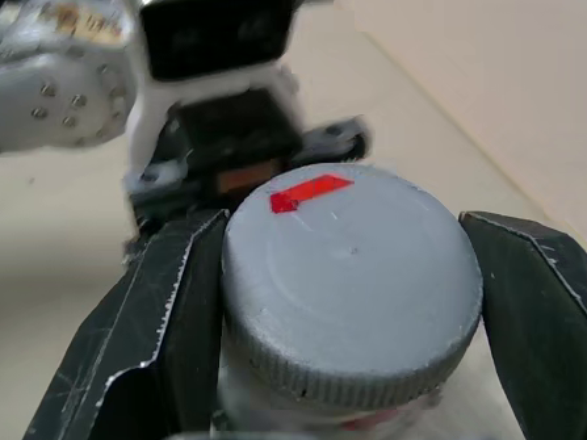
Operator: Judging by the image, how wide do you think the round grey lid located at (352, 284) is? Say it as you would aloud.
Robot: forty-four millimetres
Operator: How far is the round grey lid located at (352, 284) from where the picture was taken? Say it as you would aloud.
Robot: eighty-six millimetres
